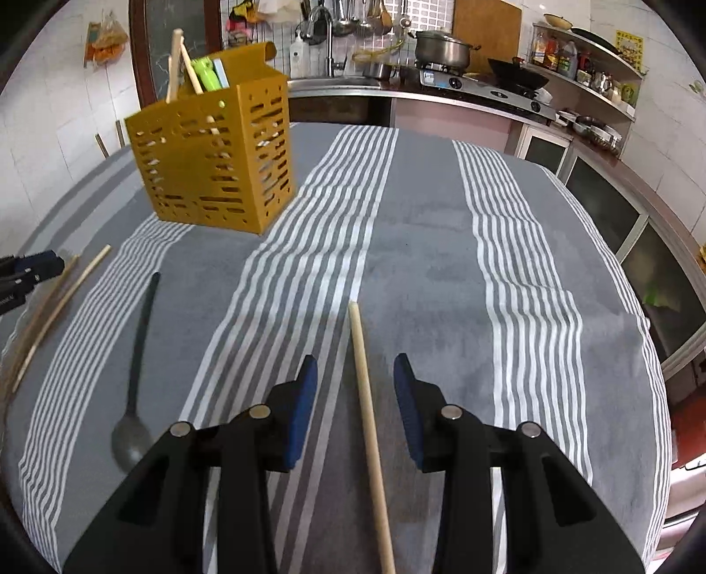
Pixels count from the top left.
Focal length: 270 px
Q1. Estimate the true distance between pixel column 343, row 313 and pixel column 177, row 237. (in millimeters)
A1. About 186 millimeters

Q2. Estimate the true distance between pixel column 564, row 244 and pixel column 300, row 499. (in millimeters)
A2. About 316 millimeters

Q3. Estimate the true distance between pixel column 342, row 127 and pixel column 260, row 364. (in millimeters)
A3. About 404 millimeters

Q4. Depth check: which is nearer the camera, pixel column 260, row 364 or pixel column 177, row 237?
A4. Pixel column 260, row 364

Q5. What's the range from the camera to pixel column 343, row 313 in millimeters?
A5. About 172 millimeters

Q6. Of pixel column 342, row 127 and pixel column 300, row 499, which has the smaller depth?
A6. Pixel column 300, row 499

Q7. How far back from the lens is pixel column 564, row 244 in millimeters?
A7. About 223 millimeters

